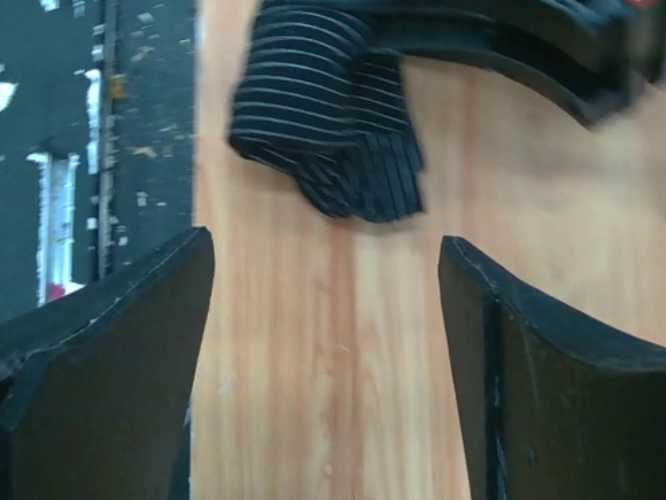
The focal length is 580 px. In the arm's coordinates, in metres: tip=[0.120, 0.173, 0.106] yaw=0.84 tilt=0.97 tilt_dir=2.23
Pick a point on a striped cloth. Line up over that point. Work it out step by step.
Striped cloth: pixel (322, 126)
Spot straight below the gripper: (277, 235)
Error right in the image ≈ 0.011 m
Error up in the image ≈ 0.041 m
Image right, in the arm's axes = (cos(yaw), sin(yaw)) = (cos(0.84), sin(0.84)) = (0.667, 0.745)
Image up, in the arm's axes = (-sin(yaw), cos(yaw)) = (-0.745, 0.667)
Move = error right × image right + error up × image up = 0.011 × (0.667, 0.745) + 0.041 × (-0.745, 0.667) = (-0.023, 0.036) m
Target = tip + move = (0.120, 0.173) + (-0.023, 0.036) = (0.097, 0.209) m
Distance to move = √((-0.023)² + 0.036²) = 0.043 m
Lined up before moving (within 0.02 m)? 0.043 ≥ 0.02, so no
